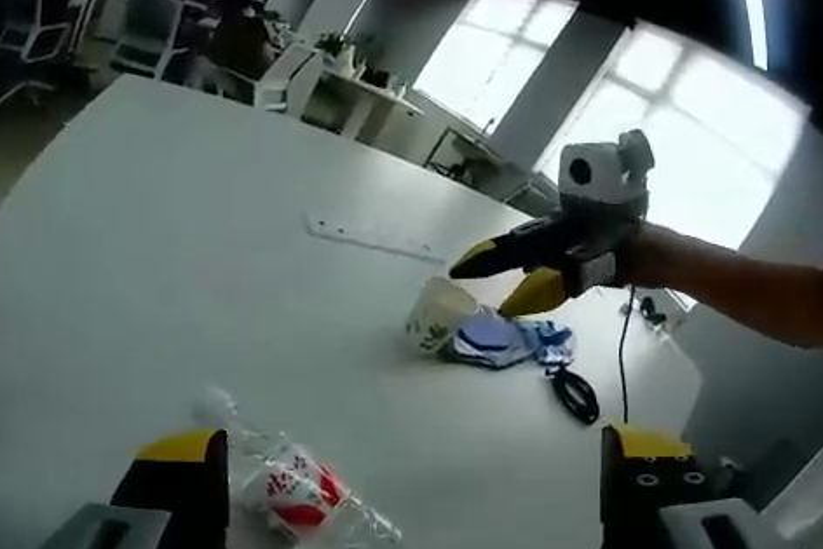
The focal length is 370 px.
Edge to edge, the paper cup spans 5.7 cm.
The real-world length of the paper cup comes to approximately 9.1 cm.
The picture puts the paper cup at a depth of 40.7 cm.
